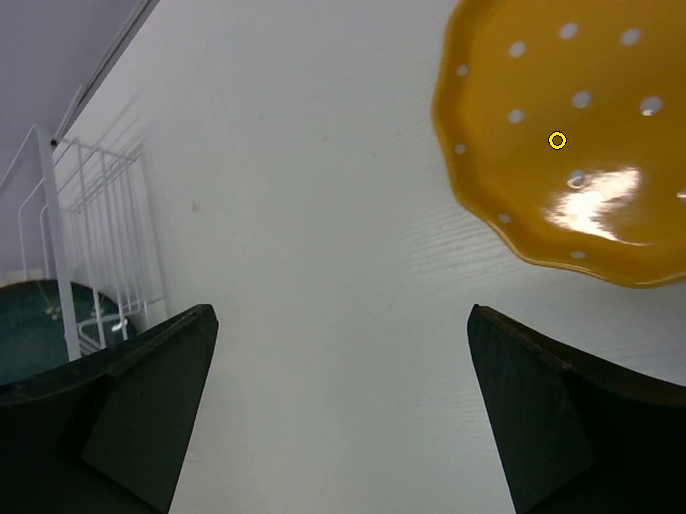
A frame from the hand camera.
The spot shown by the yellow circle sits one hundred fifty-three millimetres from the gripper's fingertips.
